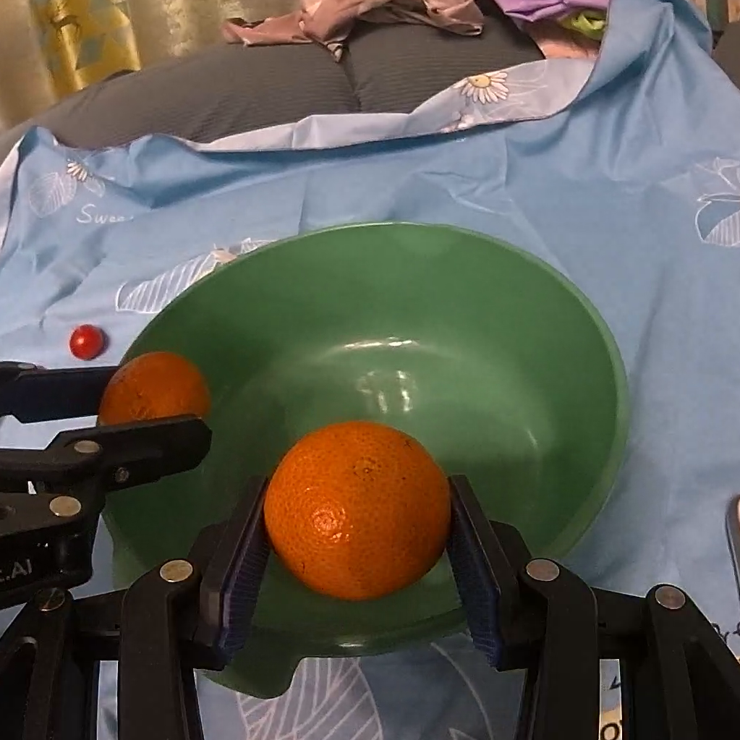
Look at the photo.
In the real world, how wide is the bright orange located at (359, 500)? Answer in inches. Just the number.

1.7

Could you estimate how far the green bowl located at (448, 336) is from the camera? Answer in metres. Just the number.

0.243

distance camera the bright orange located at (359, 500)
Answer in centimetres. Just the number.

9.1

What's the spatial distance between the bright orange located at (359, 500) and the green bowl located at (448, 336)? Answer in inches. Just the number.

6.5

